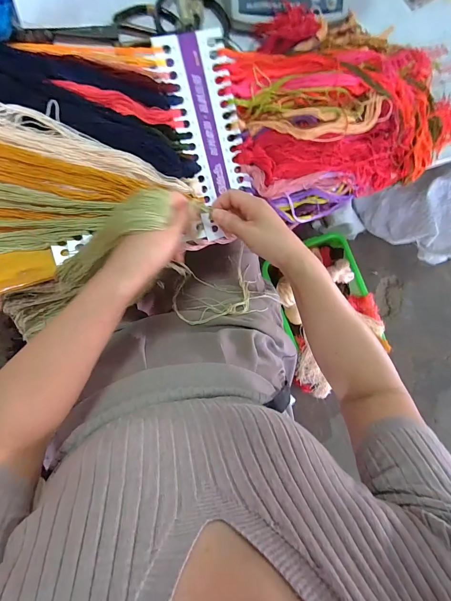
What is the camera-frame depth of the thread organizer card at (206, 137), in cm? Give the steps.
Edges: (186, 32), (226, 241)
Real span parallel to the image plane: about 28.1 cm
Apparent span = sqrt((226 - 186)^2 + (241 - 32)^2) = 213 px
Focal length: about 310 px
Distance = focal length * real span / apparent span = 310 * 28.1 / 213 = 40.9 cm
